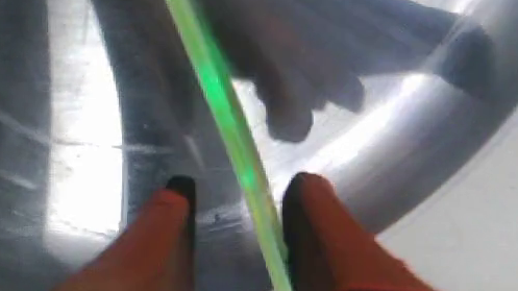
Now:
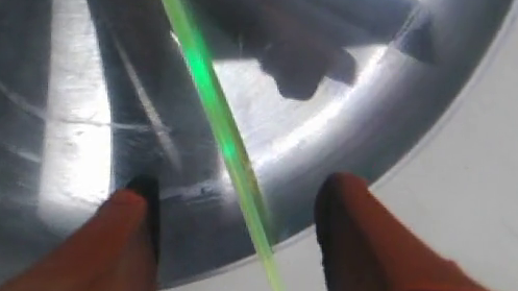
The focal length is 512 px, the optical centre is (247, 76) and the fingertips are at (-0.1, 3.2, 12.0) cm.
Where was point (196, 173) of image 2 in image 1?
[210, 198]
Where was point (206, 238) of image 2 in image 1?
[222, 269]
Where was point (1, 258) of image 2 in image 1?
out of view
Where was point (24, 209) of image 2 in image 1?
[21, 240]
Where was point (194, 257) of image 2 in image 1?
out of view
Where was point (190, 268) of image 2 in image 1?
out of view
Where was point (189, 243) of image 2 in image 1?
[202, 275]
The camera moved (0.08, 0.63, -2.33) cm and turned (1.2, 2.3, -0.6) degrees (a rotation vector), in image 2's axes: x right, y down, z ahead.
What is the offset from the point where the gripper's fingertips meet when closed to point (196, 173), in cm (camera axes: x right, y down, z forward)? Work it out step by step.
Same point in image 1: (210, 198)
Lens distortion: small
With the camera's turn undone = (210, 198) rotated by (-1.2, -2.3, 0.6) degrees = (188, 209)
Parallax in y = 209 - 173 = 36 px
Pixels from centre = 209 - 76 = 133 px
Depth = (focal length × move down - pixels from centre × move ahead) / parallax = (512 × 0.63 - 133 × (-2.33)) / 36 = (322.56 - (-309.89)) / 36 = 632.45 / 36 = 17.6 cm
Right of the camera = (x - centre x) × depth / focal length = (196 - 247) × 17.6 / 512 = -1.8 cm
Down from the camera = (y - centre y) × depth / focal length = (173 - 76) × 17.6 / 512 = 3.3 cm
Offset = (right, down, depth) - fingertips = (-1.8, 3.3, 17.6) - (-0.1, 3.2, 12.0) = (-1.7, 0.1, 5.6) cm
Between the fingers? no
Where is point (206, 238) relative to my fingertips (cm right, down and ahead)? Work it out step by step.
Same point in image 1: (222, 269)
Lens distortion: small
With the camera's turn undone = (222, 269) rotated by (-1.2, -2.3, 0.6) degrees = (199, 282)
Parallax in y = 282 - 238 = 44 px
Pixels from centre = 282 - 76 = 206 px
Depth = (focal length × move down - pixels from centre × move ahead) / parallax = (512 × 0.63 - 206 × (-2.33)) / 44 = (322.56 - (-479.98)) / 44 = 802.54 / 44 = 18.2 cm
Right of the camera = (x - centre x) × depth / focal length = (206 - 247) × 18.2 / 512 = -1.5 cm
Down from the camera = (y - centre y) × depth / focal length = (238 - 76) × 18.2 / 512 = 5.8 cm
Offset = (right, down, depth) - fingertips = (-1.5, 5.8, 18.2) - (-0.1, 3.2, 12.0) = (-1.4, 2.6, 6.2) cm
Between the fingers? no
